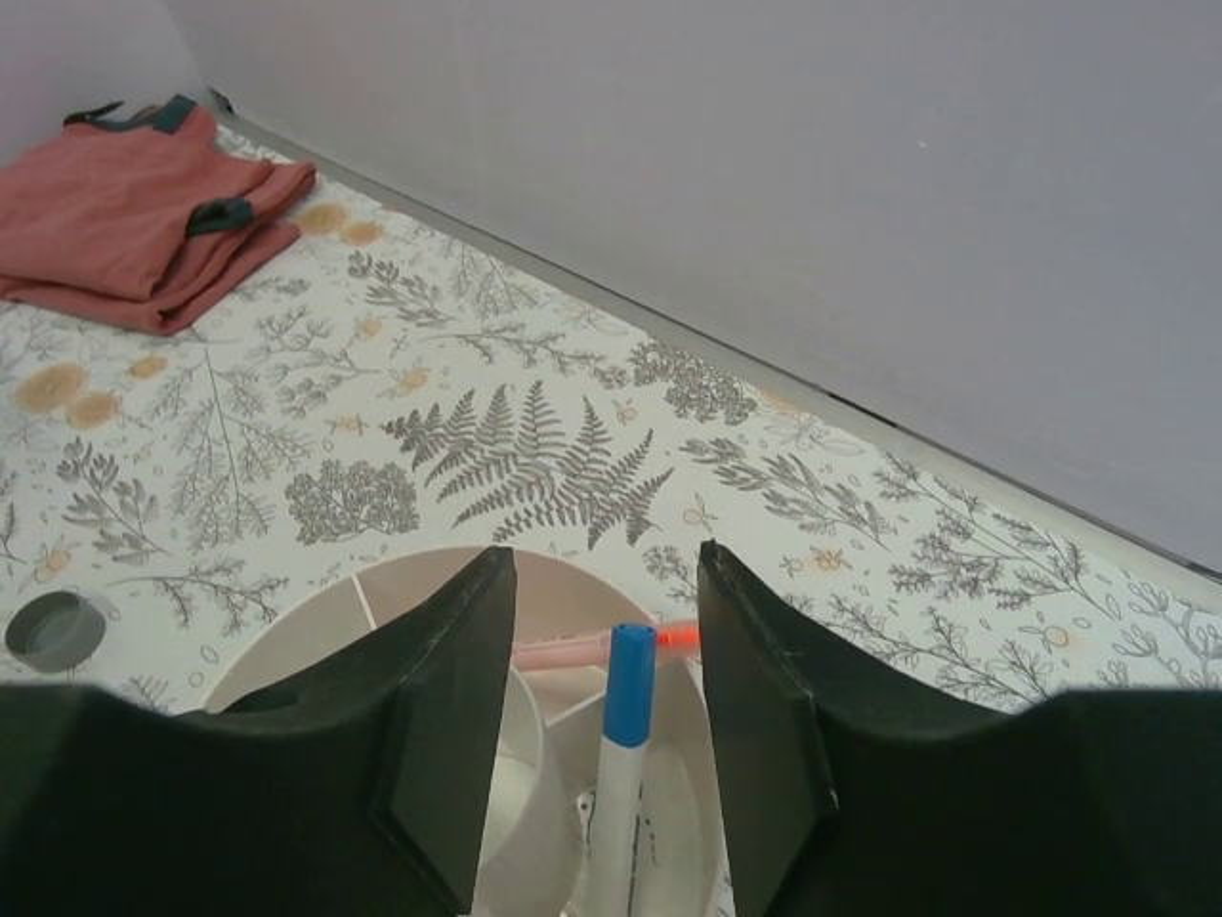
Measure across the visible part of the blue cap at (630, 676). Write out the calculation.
Physical span ≈ 3.1 cm
Edge pixels: (625, 745), (634, 625)
Apparent span = √((634 − 625)² + (745 − 625)²) = 120 px
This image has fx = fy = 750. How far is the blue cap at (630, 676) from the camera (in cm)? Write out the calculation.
Distance = focal length × physical span / apparent span = 750 × 3.1 / 120 = 19.4 cm
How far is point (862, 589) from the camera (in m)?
0.325
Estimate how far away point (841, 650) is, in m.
0.092
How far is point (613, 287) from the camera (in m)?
0.489
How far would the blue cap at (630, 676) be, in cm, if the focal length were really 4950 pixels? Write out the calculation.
Distance = focal length × physical span / apparent span = 4950 × 3.1 / 120 = 127.9 cm
